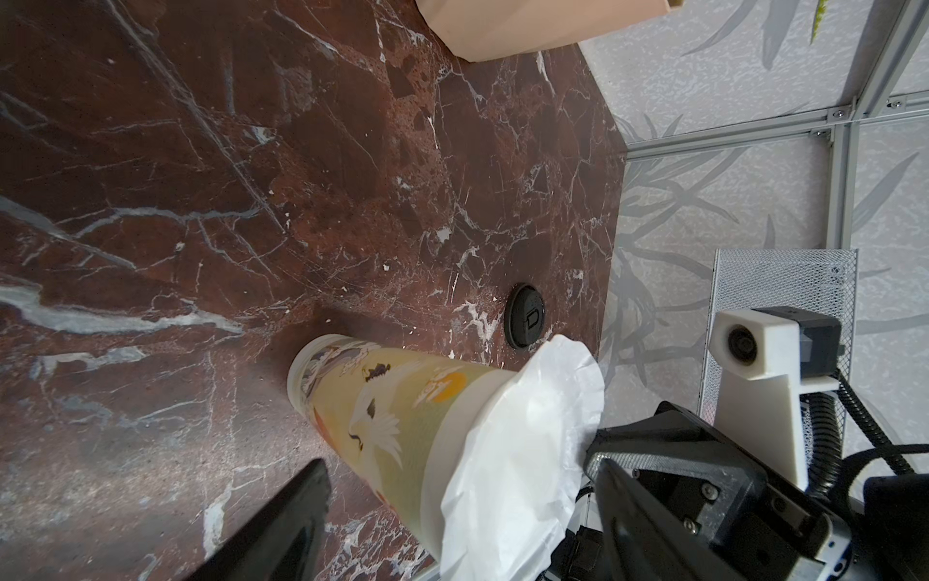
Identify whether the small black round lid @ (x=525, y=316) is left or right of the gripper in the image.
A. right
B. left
A.

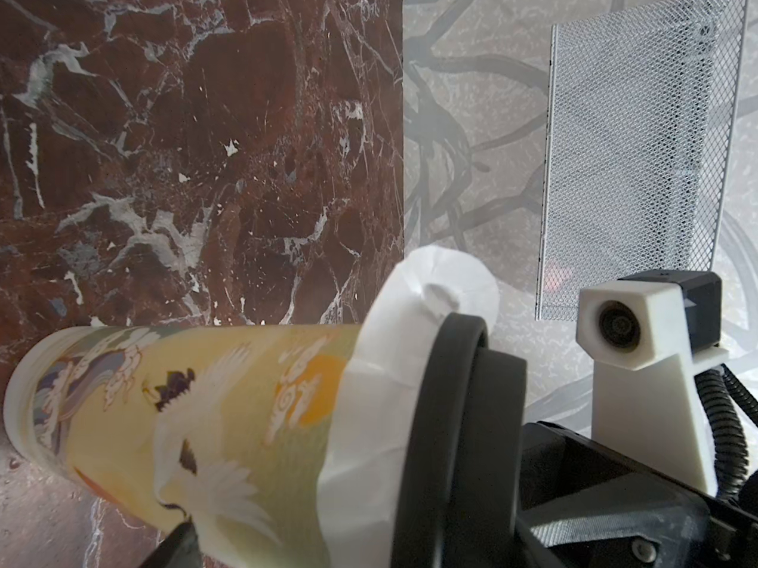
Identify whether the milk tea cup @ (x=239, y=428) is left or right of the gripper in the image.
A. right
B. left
B.

